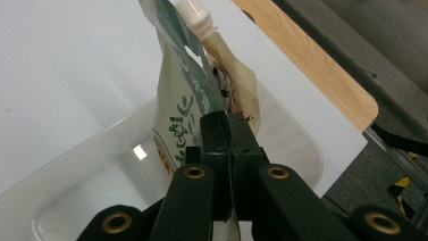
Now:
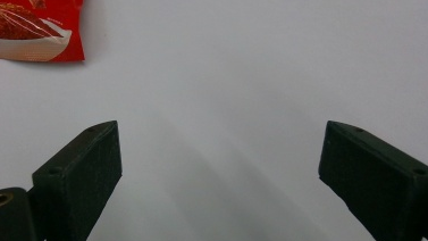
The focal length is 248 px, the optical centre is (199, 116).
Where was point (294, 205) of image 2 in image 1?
[5, 84]
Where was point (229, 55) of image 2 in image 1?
[8, 9]
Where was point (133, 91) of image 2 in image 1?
out of view
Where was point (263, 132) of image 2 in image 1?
[7, 51]
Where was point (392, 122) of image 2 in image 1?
[88, 54]
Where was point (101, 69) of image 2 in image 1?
out of view
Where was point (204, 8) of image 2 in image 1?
out of view
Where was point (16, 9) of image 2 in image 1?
out of view
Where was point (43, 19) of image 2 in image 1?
out of view
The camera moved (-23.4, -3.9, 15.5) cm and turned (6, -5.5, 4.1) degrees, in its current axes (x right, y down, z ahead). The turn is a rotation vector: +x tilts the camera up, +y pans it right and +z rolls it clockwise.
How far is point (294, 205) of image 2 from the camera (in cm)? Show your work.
Match in image 1: (5, 84)
Lens distortion: small
With the camera's turn undone = (5, 84) rotated by (-6, 5.5, -4.1) degrees = (41, 123)
Shift in x = 41 - 294 = -253 px
Pixels from centre = 41 - 199 = -158 px
Depth = (focal length * move right - pixels from centre * move ahead) / shift = (248 * (-23.4) - (-158) * 15.5) / (-253) = (-5803.2 - (-2449)) / (-253) = -3354.2 / (-253) = 13.3 cm
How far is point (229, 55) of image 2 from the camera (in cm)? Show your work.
Match in image 1: (8, 9)
Lens distortion: small
With the camera's turn undone = (8, 9) rotated by (-6, 5.5, -4.1) degrees = (44, 56)
Shift in x = 44 - 229 = -185 px
Pixels from centre = 44 - 199 = -155 px
Depth = (focal length * move right - pixels from centre * move ahead) / shift = (248 * (-23.4) - (-155) * 15.5) / (-185) = (-5803.2 - (-2402.5)) / (-185) = -3400.7 / (-185) = 18.4 cm
